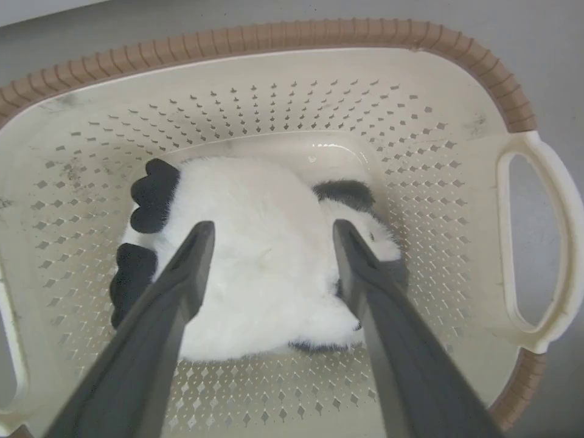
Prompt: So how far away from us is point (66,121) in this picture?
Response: 6.7 in

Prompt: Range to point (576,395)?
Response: 12.8 in

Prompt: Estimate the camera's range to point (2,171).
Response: 6.0 in

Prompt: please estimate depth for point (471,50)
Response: 5.8 in

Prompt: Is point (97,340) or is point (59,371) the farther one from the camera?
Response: Point (97,340)

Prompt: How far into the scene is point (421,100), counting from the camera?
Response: 7.6 in

